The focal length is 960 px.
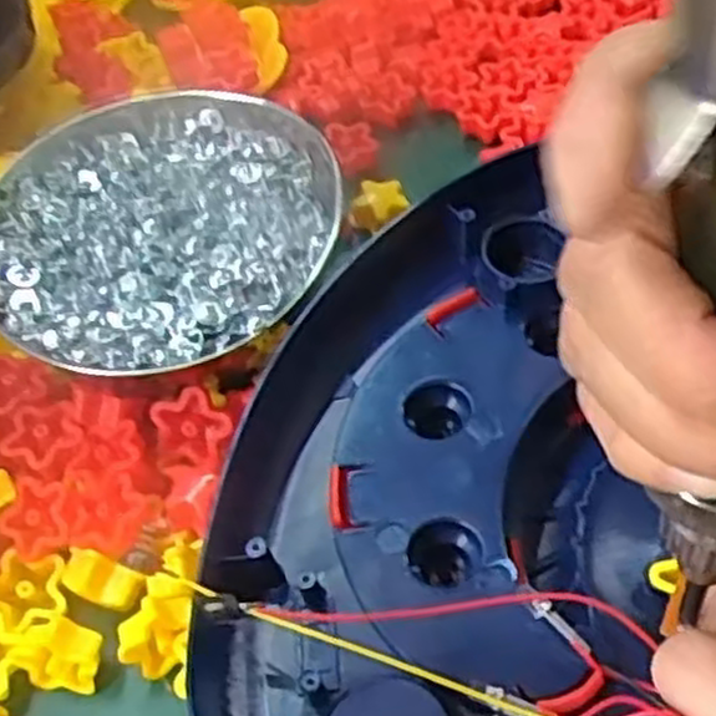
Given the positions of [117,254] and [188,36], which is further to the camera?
[188,36]

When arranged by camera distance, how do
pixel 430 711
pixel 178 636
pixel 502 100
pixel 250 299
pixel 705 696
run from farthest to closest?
pixel 502 100
pixel 250 299
pixel 178 636
pixel 430 711
pixel 705 696

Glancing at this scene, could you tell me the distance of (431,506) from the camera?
11.08 inches

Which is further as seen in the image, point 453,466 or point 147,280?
point 147,280

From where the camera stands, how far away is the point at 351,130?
0.424 m

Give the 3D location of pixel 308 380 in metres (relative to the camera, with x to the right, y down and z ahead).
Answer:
(-0.016, 0.007, 0.317)

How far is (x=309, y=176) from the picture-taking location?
366 mm

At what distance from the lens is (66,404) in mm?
326

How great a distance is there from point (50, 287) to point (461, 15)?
0.242 meters

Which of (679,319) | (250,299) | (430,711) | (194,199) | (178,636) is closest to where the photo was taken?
(679,319)

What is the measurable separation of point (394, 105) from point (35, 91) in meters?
0.157

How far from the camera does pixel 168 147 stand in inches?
14.91

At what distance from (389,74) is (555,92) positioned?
7.6 centimetres

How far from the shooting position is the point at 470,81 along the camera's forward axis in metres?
0.434

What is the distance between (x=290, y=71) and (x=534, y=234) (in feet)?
0.546

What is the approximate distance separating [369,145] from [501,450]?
7.15 inches

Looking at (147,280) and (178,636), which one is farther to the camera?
(147,280)

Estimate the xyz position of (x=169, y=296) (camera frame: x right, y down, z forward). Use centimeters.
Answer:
(-6.3, -2.0, 32.5)

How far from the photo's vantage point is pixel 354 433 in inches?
11.84

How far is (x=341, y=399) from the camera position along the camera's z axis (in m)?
0.313

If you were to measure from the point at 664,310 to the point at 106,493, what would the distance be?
20.3cm

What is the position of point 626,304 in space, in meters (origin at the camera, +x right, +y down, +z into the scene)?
(0.044, -0.009, 0.157)

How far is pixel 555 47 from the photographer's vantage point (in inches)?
17.70
